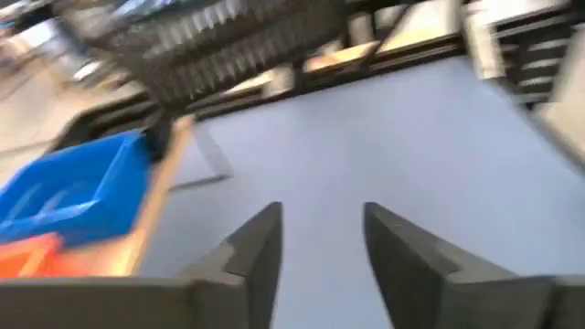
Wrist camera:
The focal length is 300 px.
the blue basket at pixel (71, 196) separation from fingertips (meters): 0.380
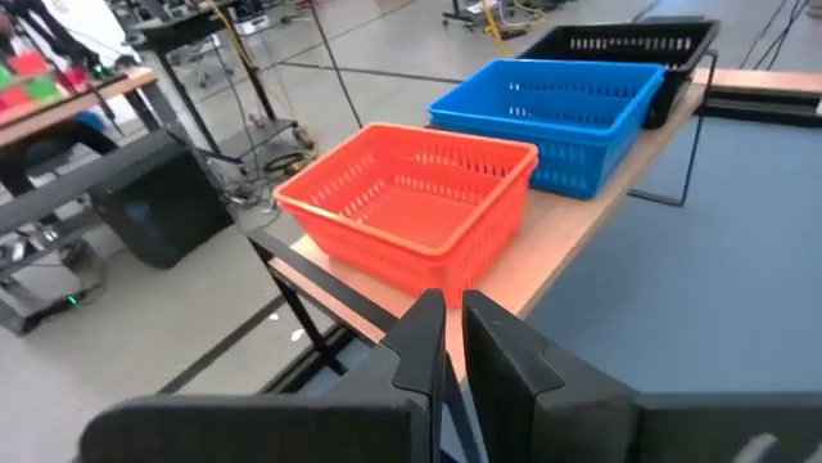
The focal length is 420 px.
the red basket at pixel (406, 203) separation from fingertips (meters): 0.251
